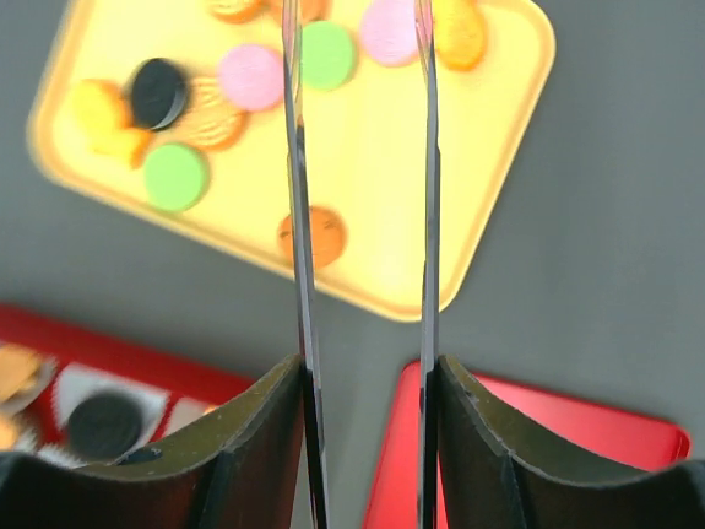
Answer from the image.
If the orange cookie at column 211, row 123 were slid sideways to the farther side edge of the photo, which edge would it reach, left or right? Answer: right
From the camera's view, to sweep the orange cookie away from the gripper, do you sweep to the left? Answer: yes
